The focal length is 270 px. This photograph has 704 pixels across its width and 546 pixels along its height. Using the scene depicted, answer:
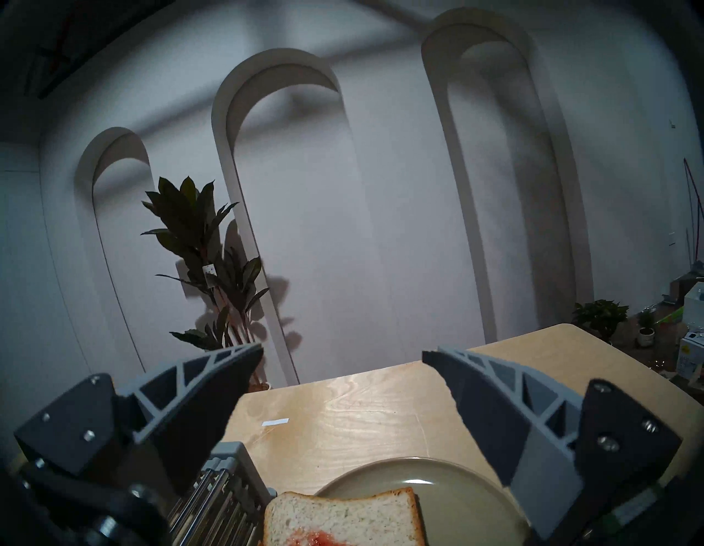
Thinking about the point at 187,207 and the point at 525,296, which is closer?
the point at 187,207

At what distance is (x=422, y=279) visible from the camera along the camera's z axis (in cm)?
156.7

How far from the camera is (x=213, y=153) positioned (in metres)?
1.512

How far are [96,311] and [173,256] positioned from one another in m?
0.791

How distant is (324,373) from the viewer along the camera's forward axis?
189.6cm

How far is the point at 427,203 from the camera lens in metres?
1.498

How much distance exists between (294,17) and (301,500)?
6.979ft

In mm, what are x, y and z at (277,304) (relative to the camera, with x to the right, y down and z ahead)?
(-495, 219, 1840)

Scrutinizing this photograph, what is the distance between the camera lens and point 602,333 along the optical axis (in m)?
1.256

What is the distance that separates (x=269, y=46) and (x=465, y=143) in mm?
1348

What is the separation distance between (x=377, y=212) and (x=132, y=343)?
2.186m

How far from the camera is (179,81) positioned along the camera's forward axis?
145.4 cm

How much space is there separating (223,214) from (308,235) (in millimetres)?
545

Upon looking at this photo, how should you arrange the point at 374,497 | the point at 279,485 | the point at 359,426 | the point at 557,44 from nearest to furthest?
the point at 374,497
the point at 279,485
the point at 359,426
the point at 557,44

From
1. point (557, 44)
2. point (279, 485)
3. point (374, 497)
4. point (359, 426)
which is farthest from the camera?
point (557, 44)

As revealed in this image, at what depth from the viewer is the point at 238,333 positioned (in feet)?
5.103

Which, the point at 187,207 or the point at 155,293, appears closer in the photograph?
the point at 187,207

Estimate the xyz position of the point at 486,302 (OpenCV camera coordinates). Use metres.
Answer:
(0.925, 0.195, 1.749)

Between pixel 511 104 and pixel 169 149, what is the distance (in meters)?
2.213

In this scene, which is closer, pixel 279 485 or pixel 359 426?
pixel 279 485

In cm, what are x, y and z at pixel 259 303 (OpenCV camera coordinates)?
(-55.7, 19.2, 165.1)

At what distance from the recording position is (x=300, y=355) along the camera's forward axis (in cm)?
188.8

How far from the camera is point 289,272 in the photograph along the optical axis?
1.799 m
